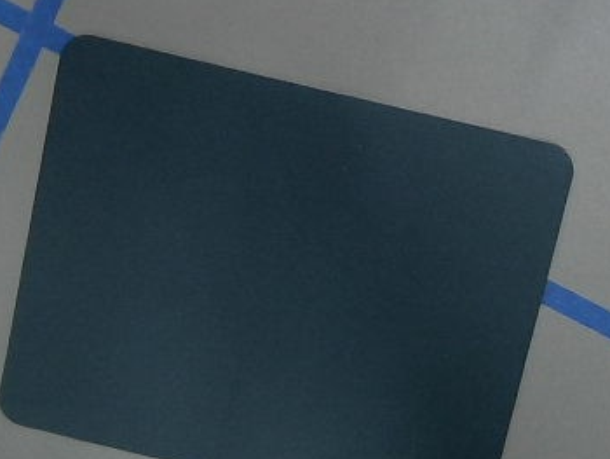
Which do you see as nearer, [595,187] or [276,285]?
[595,187]

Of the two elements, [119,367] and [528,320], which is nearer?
[528,320]

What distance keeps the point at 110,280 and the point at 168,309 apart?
0.027 meters

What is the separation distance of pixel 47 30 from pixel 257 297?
0.137 m

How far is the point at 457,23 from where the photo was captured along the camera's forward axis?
0.311 meters

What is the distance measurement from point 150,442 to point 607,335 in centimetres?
19.5

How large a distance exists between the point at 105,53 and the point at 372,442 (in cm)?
19.3

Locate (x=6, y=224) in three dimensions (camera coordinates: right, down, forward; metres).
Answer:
(-0.123, -0.002, 0.346)

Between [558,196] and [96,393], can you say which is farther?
[96,393]

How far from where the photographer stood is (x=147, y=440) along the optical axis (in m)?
0.351

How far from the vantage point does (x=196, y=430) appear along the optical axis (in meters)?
0.347

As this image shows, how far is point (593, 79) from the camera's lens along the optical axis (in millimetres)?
306

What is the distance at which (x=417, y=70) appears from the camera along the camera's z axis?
31.5 centimetres

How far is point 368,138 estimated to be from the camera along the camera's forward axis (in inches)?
12.64

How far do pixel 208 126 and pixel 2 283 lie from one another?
0.110 m

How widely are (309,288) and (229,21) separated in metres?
0.112

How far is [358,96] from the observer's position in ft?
1.049

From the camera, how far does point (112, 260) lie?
342mm

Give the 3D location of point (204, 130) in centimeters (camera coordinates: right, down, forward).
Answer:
(-4.0, -4.0, 32.9)

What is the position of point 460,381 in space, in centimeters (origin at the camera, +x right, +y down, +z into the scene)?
(6.4, 6.3, 32.9)

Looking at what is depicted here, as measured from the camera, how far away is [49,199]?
342 millimetres
